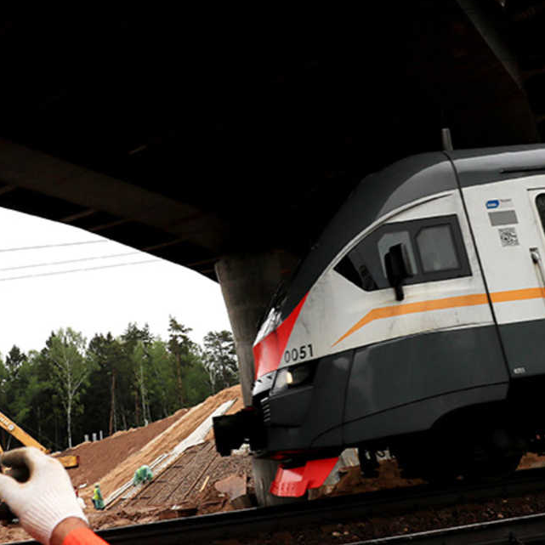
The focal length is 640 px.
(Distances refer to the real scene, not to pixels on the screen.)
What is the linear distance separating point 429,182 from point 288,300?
214 centimetres

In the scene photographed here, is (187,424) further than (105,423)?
No

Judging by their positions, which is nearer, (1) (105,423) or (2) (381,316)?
(2) (381,316)

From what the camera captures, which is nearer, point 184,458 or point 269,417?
point 269,417

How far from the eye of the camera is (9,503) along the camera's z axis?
212 cm

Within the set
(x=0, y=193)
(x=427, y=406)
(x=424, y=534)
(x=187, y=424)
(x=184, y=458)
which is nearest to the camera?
(x=424, y=534)

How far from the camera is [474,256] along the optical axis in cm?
730

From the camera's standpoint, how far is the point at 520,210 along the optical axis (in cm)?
754

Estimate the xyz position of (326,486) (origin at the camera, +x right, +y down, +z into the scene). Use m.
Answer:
(0.98, 4.08, 13.20)

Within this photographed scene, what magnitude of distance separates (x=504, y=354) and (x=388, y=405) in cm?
137

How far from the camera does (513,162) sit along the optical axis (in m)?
7.73

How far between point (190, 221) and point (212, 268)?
148 inches

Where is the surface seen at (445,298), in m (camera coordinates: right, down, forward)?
(1.82, 0.24, 7.09)

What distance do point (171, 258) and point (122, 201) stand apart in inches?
154

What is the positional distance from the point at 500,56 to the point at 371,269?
459cm

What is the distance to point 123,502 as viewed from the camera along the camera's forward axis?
22083mm

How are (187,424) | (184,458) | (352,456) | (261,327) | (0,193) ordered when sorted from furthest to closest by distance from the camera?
1. (187,424)
2. (184,458)
3. (352,456)
4. (0,193)
5. (261,327)

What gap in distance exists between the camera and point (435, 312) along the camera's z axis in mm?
7034

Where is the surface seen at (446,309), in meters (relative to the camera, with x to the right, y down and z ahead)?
(1.81, 0.36, 7.06)

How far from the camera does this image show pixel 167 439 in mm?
38377

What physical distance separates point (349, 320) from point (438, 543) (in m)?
2.23

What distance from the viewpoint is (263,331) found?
8516 mm

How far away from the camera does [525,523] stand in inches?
243
